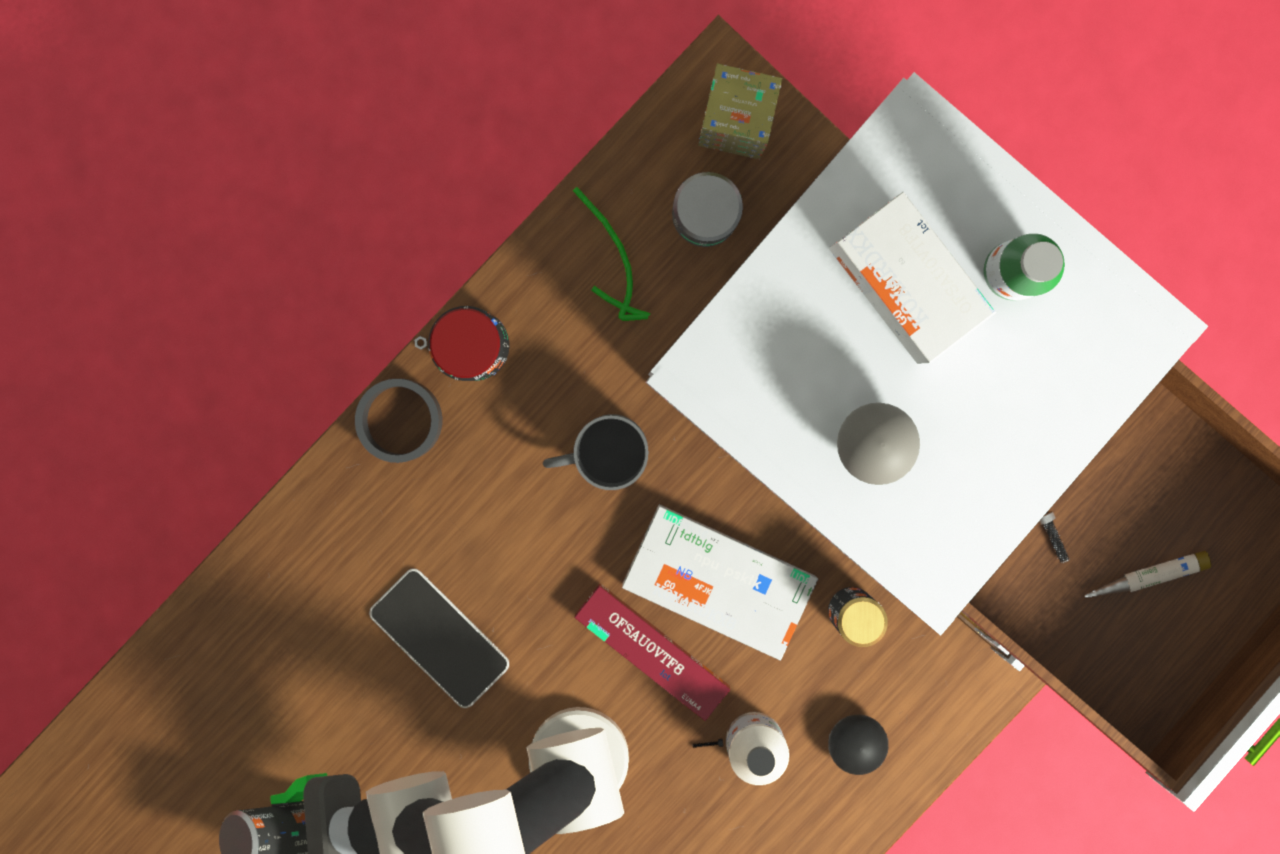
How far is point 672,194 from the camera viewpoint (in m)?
2.553

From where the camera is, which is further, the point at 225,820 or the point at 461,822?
the point at 225,820

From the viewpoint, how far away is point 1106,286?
1.873 meters

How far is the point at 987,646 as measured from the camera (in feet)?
8.409

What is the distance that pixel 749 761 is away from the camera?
2.418 metres

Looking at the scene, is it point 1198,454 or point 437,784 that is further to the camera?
point 437,784

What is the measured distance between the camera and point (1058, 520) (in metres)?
2.040

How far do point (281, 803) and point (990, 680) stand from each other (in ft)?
2.612

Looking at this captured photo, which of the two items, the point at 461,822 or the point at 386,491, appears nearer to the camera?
the point at 461,822

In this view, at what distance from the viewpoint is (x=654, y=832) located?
2567mm

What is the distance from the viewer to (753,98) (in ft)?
7.813

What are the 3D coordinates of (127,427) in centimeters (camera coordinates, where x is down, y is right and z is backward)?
(0.1, -71.3, -318.0)

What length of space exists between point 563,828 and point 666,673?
0.238 meters

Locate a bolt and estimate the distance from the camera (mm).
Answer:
[1054,536], 2028 mm

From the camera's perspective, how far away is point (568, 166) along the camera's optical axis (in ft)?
10.411

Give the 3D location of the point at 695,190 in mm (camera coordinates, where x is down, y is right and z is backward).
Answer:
(-253, 59, -2443)

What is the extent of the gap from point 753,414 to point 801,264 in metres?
0.129

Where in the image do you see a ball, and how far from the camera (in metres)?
(878, 443), 1.809 metres

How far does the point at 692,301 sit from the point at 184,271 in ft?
3.060
